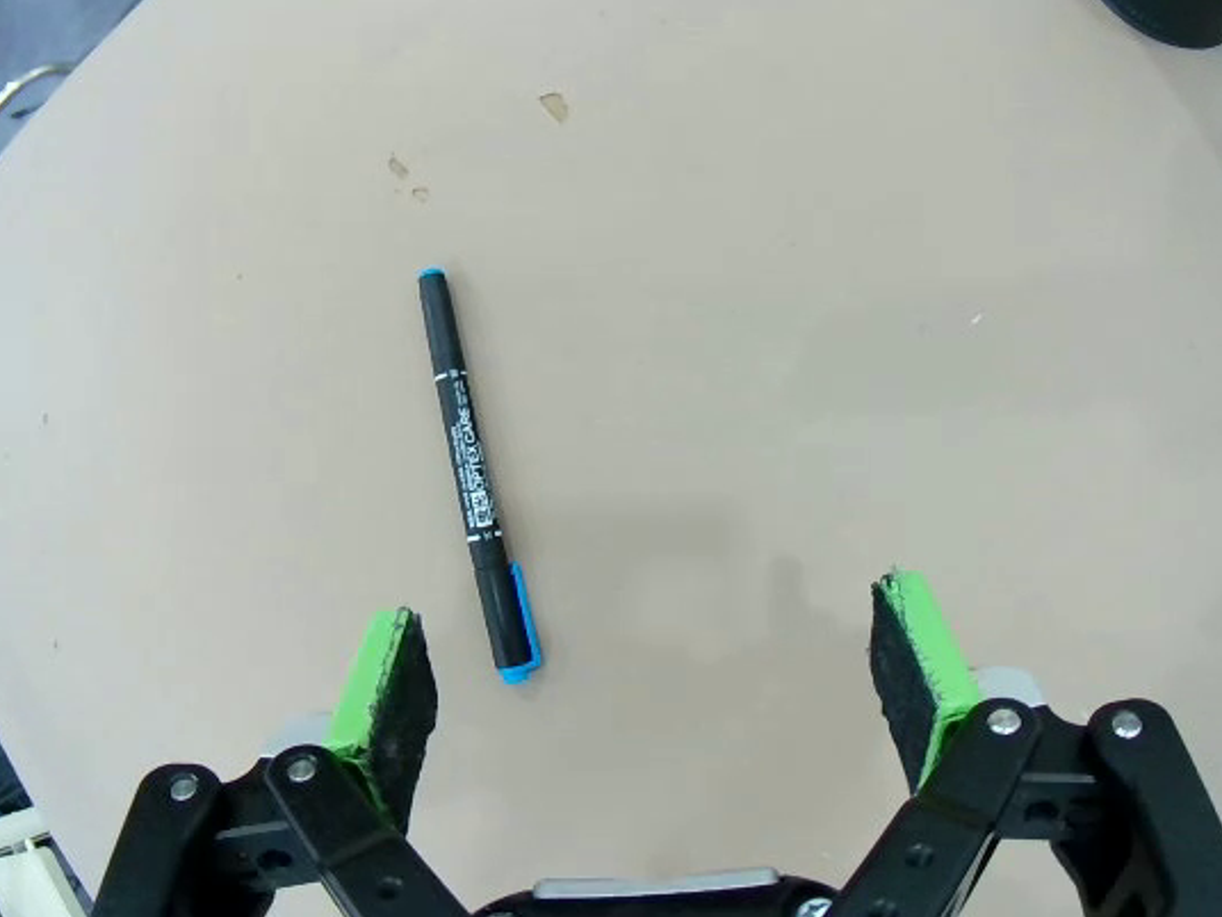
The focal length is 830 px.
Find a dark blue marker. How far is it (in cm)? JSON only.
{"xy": [473, 473], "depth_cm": 24.8}
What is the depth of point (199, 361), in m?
0.280
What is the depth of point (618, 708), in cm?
24.3
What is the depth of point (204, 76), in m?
0.293
